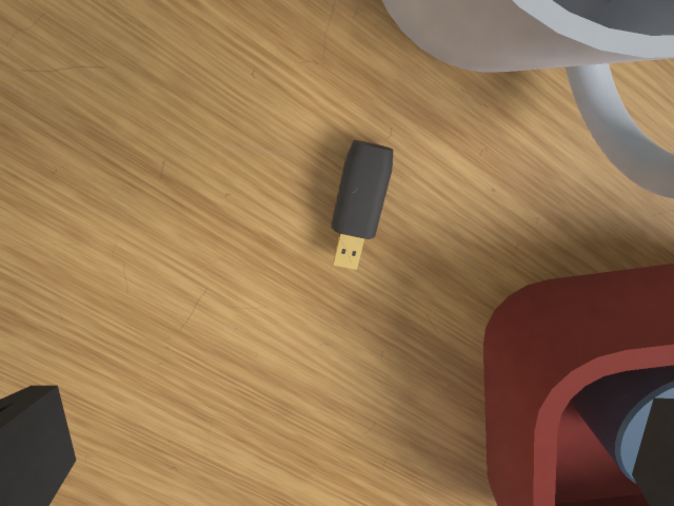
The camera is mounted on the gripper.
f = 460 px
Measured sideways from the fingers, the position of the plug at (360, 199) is 3 millimetres to the right.
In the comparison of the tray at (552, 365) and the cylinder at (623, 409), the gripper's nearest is the tray.
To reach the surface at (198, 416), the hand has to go left.
